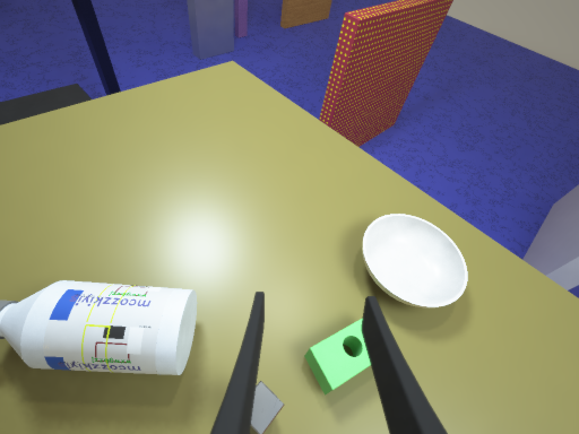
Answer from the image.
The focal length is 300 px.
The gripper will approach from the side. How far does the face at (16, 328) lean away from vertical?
46 degrees

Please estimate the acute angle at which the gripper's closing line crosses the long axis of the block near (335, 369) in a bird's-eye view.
31 degrees

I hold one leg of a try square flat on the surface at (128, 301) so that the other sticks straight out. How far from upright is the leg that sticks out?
18 degrees

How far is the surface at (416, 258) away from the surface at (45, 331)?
37.7cm

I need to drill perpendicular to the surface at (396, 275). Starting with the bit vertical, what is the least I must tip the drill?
0 degrees

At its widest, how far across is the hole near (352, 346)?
1.9cm

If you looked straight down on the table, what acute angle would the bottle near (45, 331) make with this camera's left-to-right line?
1 degree

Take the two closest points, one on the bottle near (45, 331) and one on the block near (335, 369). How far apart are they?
10.9cm

